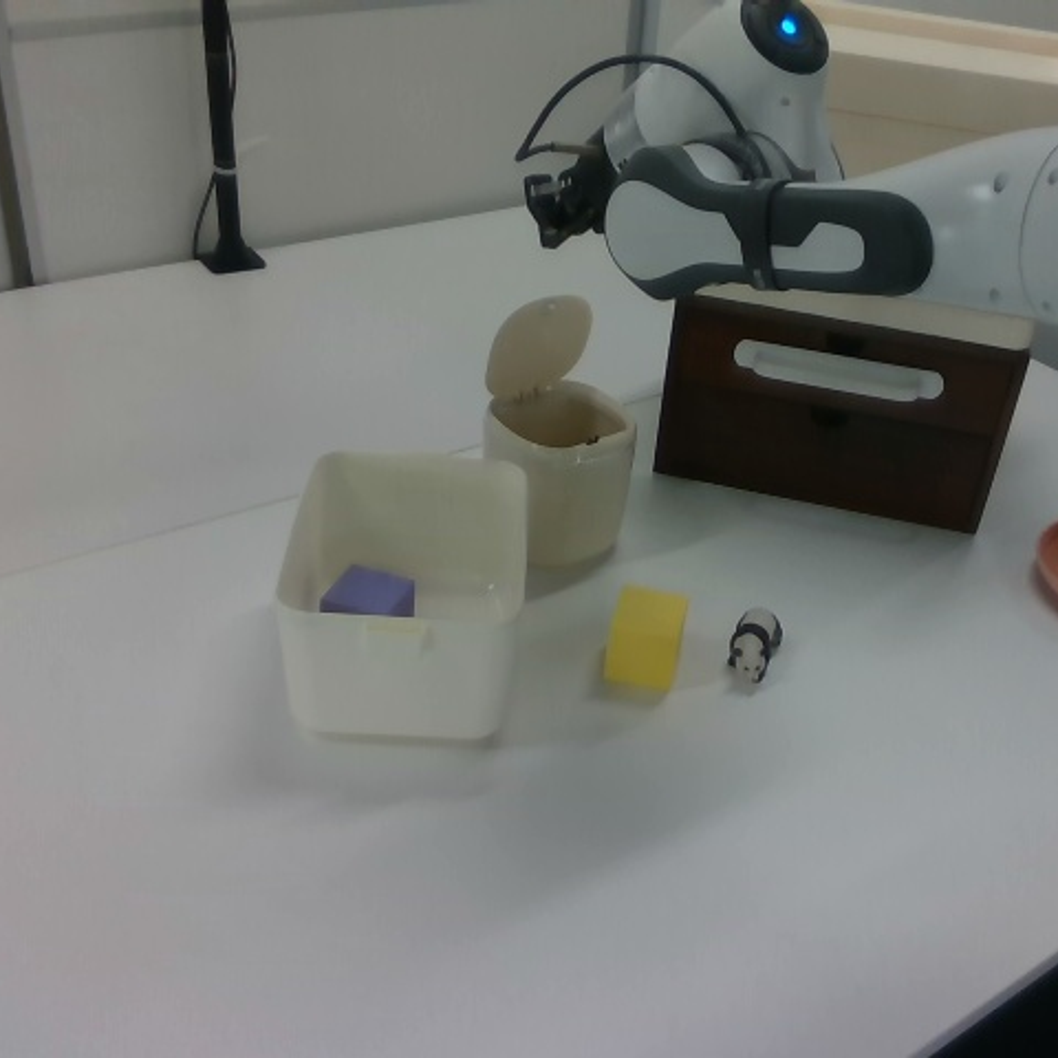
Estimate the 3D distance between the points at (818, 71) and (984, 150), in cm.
18.3
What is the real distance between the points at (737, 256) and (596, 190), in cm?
25.9
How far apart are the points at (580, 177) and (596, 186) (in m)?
0.020
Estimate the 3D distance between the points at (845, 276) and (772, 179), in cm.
14.1
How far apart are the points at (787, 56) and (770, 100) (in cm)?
3.0
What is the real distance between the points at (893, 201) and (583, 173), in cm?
36.9
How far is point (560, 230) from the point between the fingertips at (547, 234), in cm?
4.4
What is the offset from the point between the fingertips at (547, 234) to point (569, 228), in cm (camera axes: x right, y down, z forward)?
2.1, 0.4, -4.3
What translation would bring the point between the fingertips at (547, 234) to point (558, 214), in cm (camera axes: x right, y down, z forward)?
1.1, -0.5, -5.3
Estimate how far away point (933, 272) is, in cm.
76.8
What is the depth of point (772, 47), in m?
0.883
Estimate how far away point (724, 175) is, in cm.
88.1
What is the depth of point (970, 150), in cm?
76.5
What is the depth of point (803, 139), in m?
0.910
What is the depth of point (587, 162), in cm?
106.1
